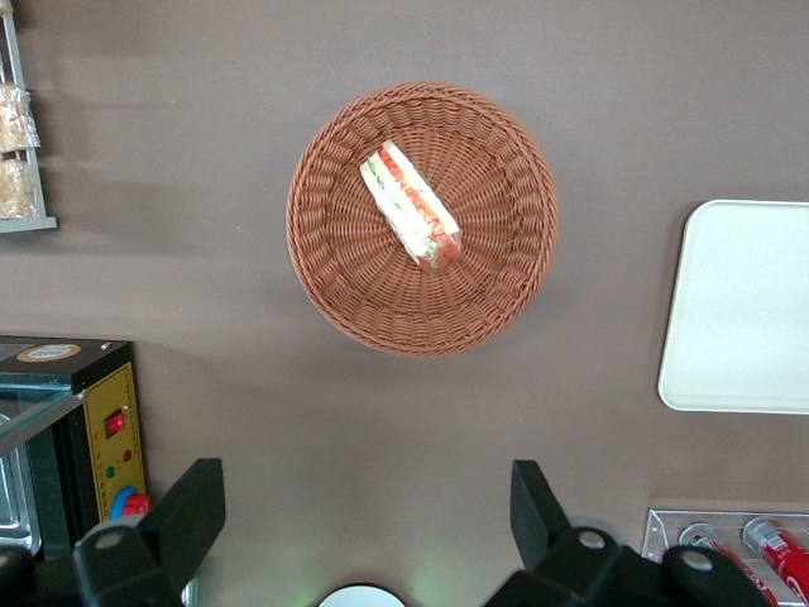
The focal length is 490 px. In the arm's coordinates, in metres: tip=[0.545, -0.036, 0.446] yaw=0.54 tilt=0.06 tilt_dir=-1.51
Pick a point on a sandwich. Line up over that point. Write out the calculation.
Sandwich: at (410, 208)
Where the gripper would land: (405, 275)
Gap right in the image ≈ 0.008 m
Gap up in the image ≈ 0.079 m
Image right, in the arm's axes = (cos(yaw), sin(yaw)) = (cos(0.54), sin(0.54)) = (0.858, 0.514)
Image up, in the arm's axes = (-sin(yaw), cos(yaw)) = (-0.514, 0.858)
Move = gap right × image right + gap up × image up = 0.008 × (0.858, 0.514) + 0.079 × (-0.514, 0.858) = (-0.034, 0.072) m
New position = tip + move = (0.545, -0.036) + (-0.034, 0.072) = (0.511, 0.036) m
Distance to move = √((-0.034)² + 0.072²) = 0.080 m
Already lined up (within 0.02 m)? 0.080 ≥ 0.02, so no
